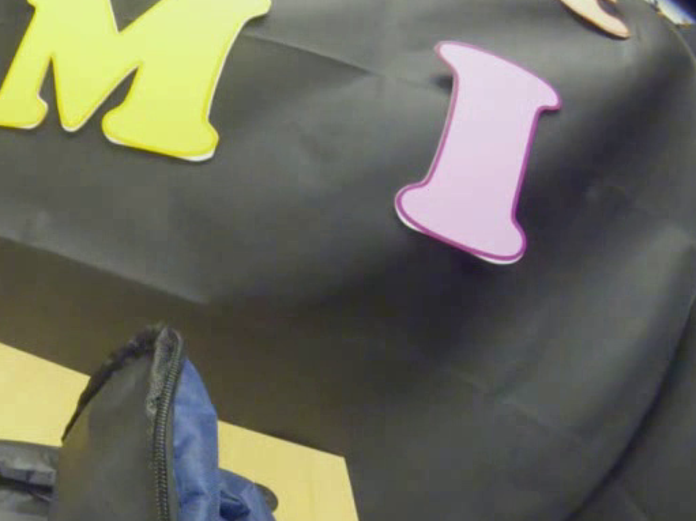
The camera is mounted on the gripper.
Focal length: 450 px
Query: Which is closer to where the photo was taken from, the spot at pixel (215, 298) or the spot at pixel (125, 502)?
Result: the spot at pixel (125, 502)
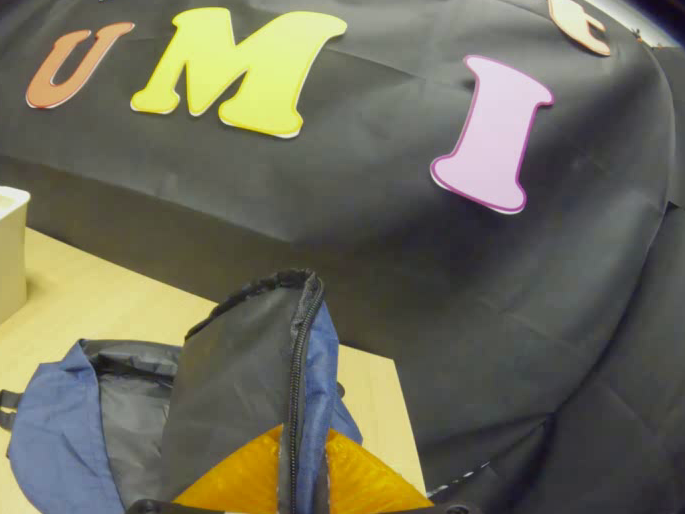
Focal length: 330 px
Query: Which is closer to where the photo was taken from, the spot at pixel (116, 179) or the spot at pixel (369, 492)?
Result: the spot at pixel (369, 492)
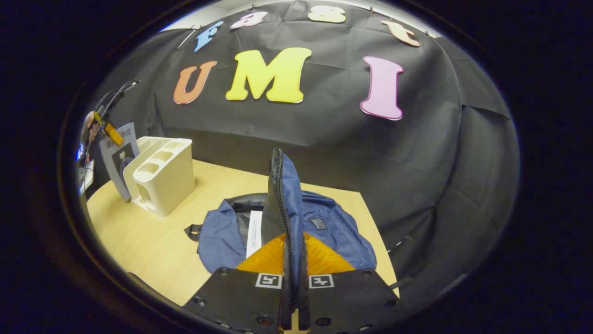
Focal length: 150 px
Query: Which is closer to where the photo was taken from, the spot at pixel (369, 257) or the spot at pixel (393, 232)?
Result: the spot at pixel (369, 257)
